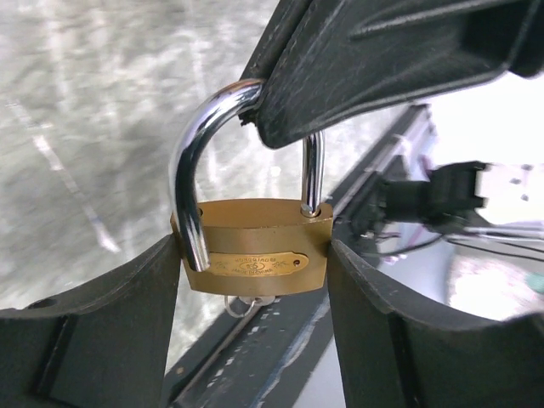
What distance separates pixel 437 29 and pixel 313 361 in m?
0.377

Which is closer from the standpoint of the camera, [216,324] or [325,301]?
[216,324]

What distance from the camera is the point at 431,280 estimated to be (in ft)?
2.342

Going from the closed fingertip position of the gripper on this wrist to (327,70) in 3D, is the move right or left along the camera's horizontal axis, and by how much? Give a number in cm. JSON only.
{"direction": "right", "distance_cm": 2.1}

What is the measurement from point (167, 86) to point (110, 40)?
0.156ft

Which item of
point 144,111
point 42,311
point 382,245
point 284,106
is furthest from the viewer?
point 382,245

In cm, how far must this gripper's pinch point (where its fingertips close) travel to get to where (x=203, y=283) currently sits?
3.1

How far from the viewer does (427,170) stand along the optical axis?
686 millimetres

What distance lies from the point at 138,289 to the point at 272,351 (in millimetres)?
280

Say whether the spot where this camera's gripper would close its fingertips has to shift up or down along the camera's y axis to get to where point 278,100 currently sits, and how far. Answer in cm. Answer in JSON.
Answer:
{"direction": "up", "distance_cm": 4.5}

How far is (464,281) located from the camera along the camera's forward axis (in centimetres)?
76.7

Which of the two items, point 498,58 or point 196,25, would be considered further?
point 196,25

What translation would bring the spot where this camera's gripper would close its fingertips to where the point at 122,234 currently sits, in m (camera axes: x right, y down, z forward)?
(-0.097, 0.002, 0.082)

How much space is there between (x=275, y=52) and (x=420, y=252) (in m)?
0.660

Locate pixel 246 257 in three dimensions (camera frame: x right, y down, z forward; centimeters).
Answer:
(-1.0, 2.2, 14.1)

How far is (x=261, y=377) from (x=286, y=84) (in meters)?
0.318

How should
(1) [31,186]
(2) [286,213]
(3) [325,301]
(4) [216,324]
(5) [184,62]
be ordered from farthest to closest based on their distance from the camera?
(3) [325,301], (4) [216,324], (5) [184,62], (1) [31,186], (2) [286,213]

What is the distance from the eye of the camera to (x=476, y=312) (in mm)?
764

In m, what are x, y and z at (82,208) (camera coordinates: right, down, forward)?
(-0.121, 0.002, 0.212)

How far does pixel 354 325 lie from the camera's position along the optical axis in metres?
0.101

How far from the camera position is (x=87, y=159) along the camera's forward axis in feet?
0.701

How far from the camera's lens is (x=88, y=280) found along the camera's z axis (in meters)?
0.215

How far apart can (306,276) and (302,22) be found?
10.3 centimetres

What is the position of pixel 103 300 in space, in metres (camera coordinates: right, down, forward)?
(-0.040, 0.023, 0.079)

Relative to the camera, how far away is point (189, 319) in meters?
0.272

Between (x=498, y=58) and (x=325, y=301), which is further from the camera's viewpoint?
(x=325, y=301)

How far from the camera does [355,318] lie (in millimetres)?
99
